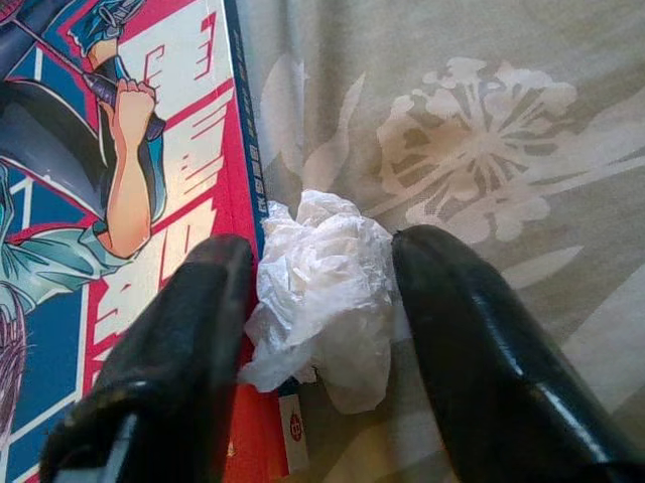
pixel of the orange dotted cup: not in this picture
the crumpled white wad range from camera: 9.4 cm
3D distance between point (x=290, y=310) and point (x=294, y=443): 2.9 cm
